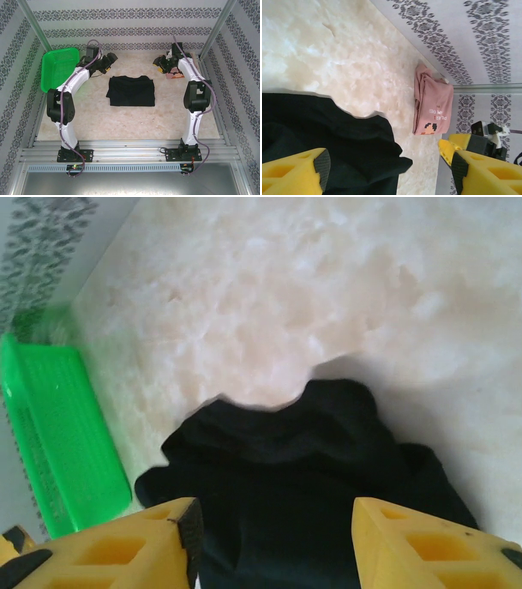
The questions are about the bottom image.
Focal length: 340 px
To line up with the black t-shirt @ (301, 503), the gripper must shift right.
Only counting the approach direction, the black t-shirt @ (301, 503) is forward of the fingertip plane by 10.4 centimetres.
